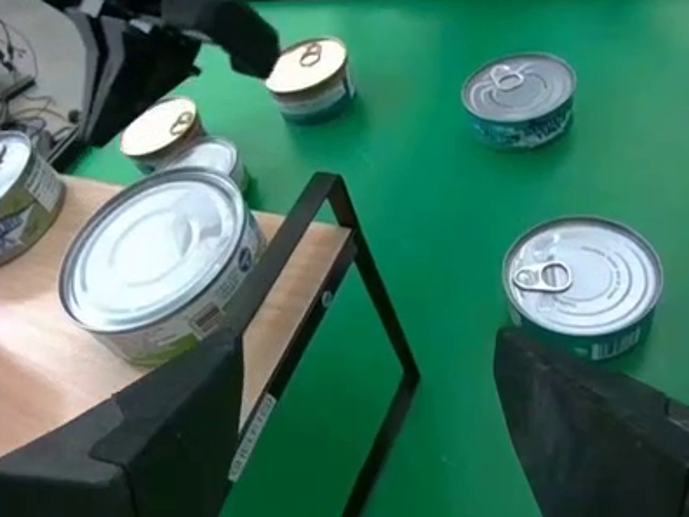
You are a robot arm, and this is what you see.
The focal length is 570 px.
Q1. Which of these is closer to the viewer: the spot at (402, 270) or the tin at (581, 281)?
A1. Pretty sure it's the tin at (581, 281).

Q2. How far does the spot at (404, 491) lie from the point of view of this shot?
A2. Its depth is about 31.4 centimeters.

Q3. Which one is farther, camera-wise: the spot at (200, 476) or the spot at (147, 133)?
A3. the spot at (147, 133)

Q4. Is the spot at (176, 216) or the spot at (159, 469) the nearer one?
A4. The spot at (159, 469) sits closer.

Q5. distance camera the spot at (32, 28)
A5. Looks like 338.8 centimeters.

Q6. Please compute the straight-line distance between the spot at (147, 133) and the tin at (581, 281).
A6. Straight line: 41.8 centimeters.

